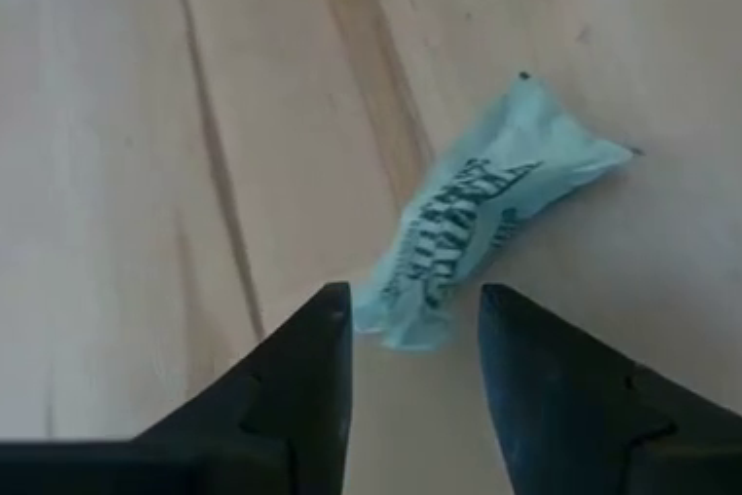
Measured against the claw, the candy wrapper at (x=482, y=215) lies right.
